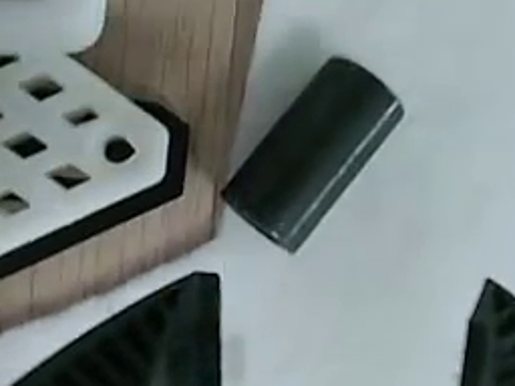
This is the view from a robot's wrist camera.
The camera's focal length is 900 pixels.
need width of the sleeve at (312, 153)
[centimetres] 1.8 cm
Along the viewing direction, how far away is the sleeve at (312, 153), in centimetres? 16.2 cm
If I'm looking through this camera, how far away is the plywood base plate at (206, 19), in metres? 0.177 m
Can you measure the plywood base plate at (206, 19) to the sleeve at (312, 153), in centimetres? 3.7 cm
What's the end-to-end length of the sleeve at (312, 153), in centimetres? 3.5 cm
